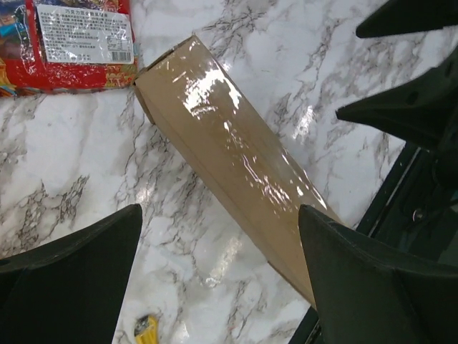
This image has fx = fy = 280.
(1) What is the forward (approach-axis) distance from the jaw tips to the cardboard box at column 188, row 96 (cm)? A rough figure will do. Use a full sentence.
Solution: The fingertips would draw level with the cardboard box at column 188, row 96 after a forward move of 10 centimetres.
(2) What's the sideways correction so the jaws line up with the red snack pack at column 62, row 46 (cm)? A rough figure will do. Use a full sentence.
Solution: The lateral move that lines the hand up with the red snack pack at column 62, row 46 is 20 centimetres to the left.
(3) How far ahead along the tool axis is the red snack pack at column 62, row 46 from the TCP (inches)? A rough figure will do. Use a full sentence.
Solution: The red snack pack at column 62, row 46 lies ahead of the gripper tips, along the gripper axis, by 10 inches.
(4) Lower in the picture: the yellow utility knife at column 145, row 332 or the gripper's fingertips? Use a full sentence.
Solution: The yellow utility knife at column 145, row 332 is lower in the picture.
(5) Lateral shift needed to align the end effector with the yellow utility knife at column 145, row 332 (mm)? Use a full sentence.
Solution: The side offset from the fingertips to the yellow utility knife at column 145, row 332 works out to 110 millimetres to the left.
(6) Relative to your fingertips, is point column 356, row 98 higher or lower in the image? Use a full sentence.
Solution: Point column 356, row 98 is higher in the image.
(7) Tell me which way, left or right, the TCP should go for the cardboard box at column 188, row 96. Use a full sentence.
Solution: The cardboard box at column 188, row 96 lies to the gripper's left.
